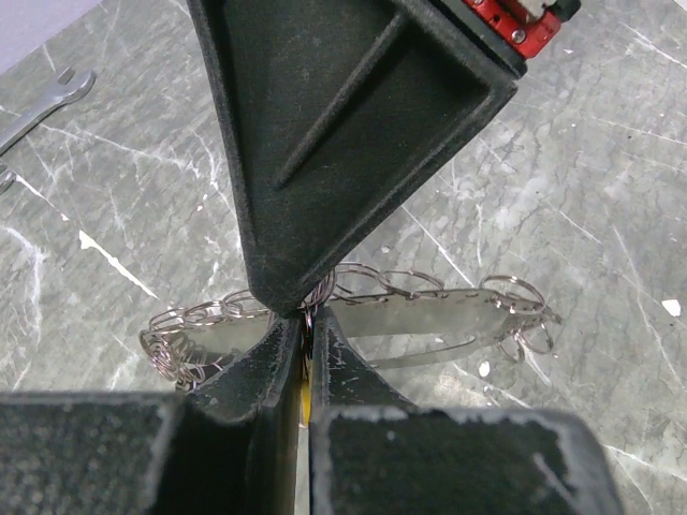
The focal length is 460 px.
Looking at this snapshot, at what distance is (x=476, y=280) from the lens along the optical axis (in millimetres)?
278

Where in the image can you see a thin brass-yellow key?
(304, 395)

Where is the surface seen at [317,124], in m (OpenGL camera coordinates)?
(-0.006, 0.028, -0.098)

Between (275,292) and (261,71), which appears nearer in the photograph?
(261,71)

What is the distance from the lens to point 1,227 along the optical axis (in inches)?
14.45

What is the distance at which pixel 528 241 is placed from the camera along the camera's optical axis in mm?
286

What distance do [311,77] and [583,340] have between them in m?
0.222

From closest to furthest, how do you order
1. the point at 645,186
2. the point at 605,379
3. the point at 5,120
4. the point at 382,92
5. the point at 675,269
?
the point at 382,92 → the point at 605,379 → the point at 675,269 → the point at 645,186 → the point at 5,120

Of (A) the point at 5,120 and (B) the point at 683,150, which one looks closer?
(B) the point at 683,150

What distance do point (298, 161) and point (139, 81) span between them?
0.412 meters

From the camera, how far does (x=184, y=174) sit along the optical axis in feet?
1.195

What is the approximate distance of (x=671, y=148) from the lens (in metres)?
0.303

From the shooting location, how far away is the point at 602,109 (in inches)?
12.94

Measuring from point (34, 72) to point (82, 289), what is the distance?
30.4 cm

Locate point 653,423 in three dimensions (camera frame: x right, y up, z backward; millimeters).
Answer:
(150, -80, -226)

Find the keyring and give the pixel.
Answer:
(419,321)

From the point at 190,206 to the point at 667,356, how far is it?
31.3 centimetres

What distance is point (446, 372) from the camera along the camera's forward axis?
253mm

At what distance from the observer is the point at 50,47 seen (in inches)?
19.60
